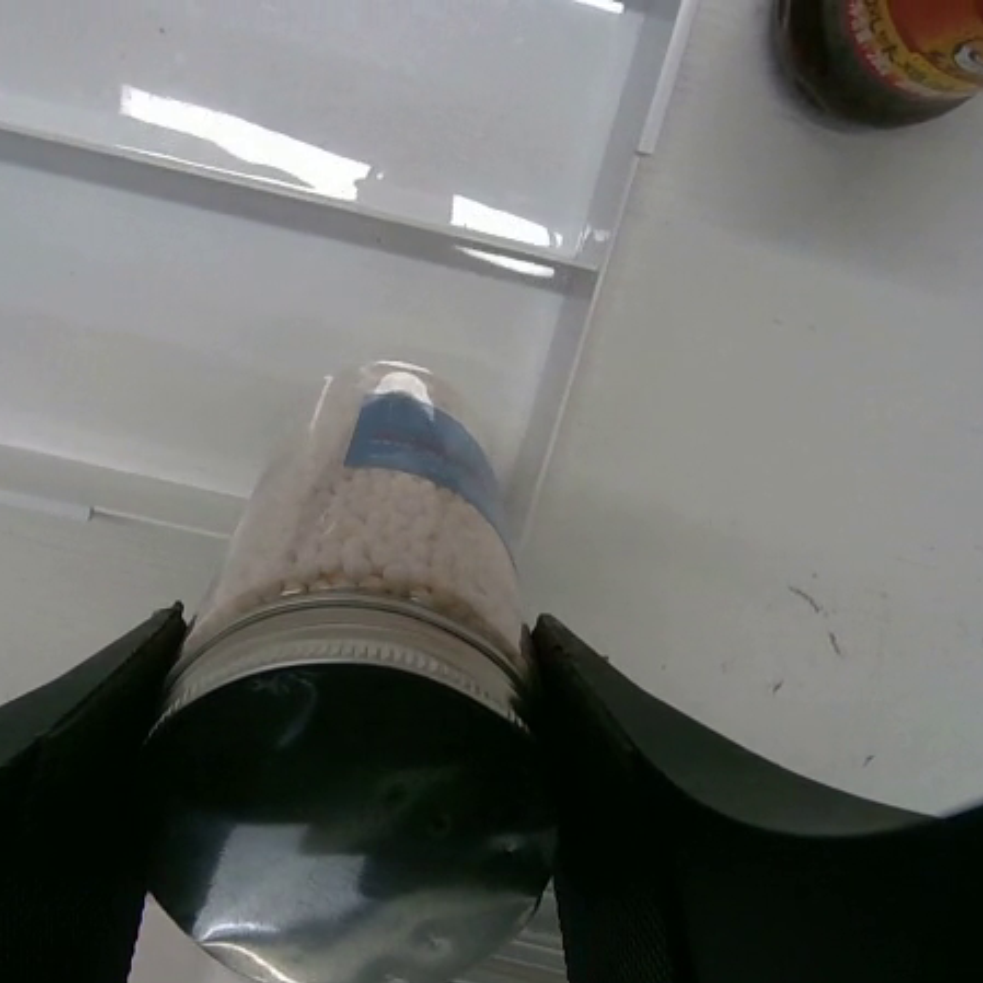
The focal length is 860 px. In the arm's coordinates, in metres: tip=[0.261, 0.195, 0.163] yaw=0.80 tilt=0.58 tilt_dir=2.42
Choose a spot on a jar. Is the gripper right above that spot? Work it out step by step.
Jar: pixel (883, 64)
Spot straight below the gripper: (358, 633)
Error right in the picture ≈ 0.123 m
Error up in the picture ≈ 0.109 m
Picture right, in the arm's axes = (cos(yaw), sin(yaw)) = (cos(0.80), sin(0.80)) = (0.697, 0.717)
Picture up, in the arm's axes = (-sin(yaw), cos(yaw)) = (-0.717, 0.697)
Move = error right × picture right + error up × picture up = 0.123 × (0.697, 0.717) + 0.109 × (-0.717, 0.697) = (0.008, 0.164) m
New position = tip + move = (0.261, 0.195) + (0.008, 0.164) = (0.269, 0.359) m
Distance to move = √(0.008² + 0.164²) = 0.164 m
Lined up (within 0.02 m)? 0.164 ≥ 0.02, so no
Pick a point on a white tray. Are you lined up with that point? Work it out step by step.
White tray: pixel (31, 252)
Spot straight below the gripper: (358, 633)
Error right in the picture ≈ -0.114 m
Error up in the picture ≈ 0.065 m
Picture right, in the arm's axes = (cos(yaw), sin(yaw)) = (cos(0.80), sin(0.80)) = (0.697, 0.717)
Picture up, in the arm's axes = (-sin(yaw), cos(yaw)) = (-0.717, 0.697)
Move = error right × picture right + error up × picture up = -0.114 × (0.697, 0.717) + 0.065 × (-0.717, 0.697) = (-0.126, -0.036) m
New position = tip + move = (0.261, 0.195) + (-0.126, -0.036) = (0.135, 0.159) m
Distance to move = √((-0.126)² + (-0.036)²) = 0.131 m
Lined up (within 0.02 m)? 0.131 ≥ 0.02, so no
